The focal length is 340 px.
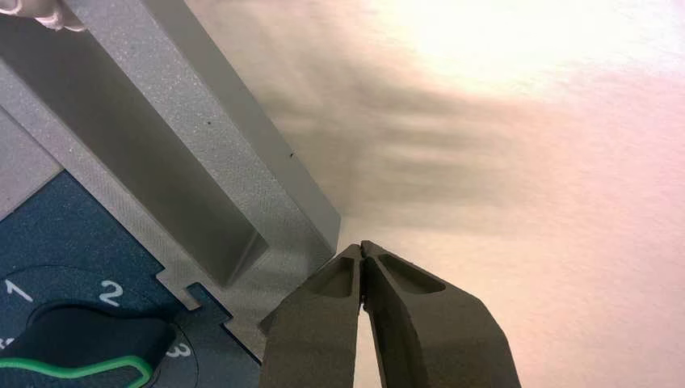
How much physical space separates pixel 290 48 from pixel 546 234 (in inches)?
6.53

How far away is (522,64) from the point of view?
0.153 metres

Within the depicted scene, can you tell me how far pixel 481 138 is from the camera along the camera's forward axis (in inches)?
6.64

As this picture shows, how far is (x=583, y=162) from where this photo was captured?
6.66 inches

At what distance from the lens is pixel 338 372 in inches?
2.73

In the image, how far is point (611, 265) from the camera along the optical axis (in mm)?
193

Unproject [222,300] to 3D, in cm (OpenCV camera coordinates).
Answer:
(-4.1, 3.7, 12.2)

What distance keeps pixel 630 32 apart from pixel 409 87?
0.307 ft

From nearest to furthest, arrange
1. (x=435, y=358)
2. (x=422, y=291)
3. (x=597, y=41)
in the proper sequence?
(x=435, y=358) → (x=422, y=291) → (x=597, y=41)

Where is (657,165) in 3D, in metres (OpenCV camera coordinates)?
(0.157, -0.015, 0.167)

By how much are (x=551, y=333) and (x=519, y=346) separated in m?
0.022

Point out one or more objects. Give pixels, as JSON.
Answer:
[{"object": "green knob", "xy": [81, 356]}]

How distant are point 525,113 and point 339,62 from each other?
0.299 ft

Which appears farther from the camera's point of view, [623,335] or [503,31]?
[623,335]

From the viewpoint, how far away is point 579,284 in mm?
200

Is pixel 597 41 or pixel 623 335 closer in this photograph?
pixel 597 41

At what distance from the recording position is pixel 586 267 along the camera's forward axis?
7.67 inches

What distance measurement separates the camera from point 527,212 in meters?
0.184
